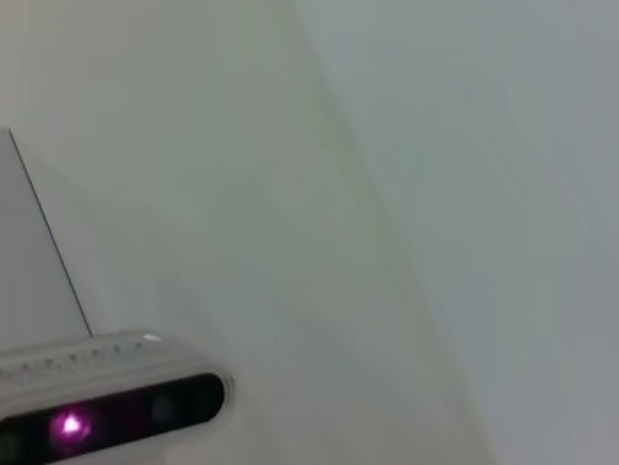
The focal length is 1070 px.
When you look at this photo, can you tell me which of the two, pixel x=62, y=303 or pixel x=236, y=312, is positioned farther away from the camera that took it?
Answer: Pixel x=62, y=303.
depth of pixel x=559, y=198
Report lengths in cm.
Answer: About 64.5 cm.
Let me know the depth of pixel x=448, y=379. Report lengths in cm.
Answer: About 85.5 cm.
